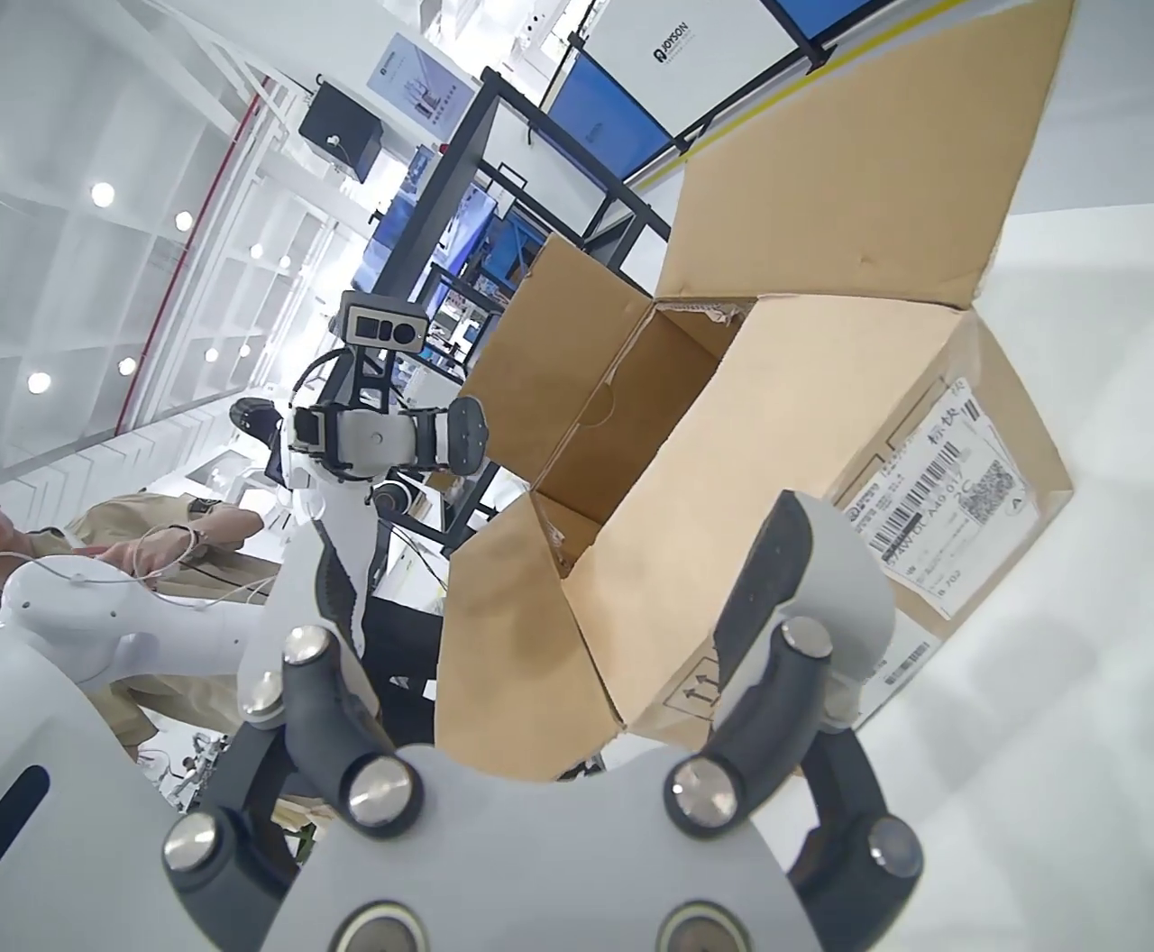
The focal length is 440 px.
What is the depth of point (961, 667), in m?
0.23
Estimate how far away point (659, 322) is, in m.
0.44
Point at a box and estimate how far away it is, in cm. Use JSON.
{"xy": [835, 236], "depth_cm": 21.4}
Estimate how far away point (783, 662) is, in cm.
6.7
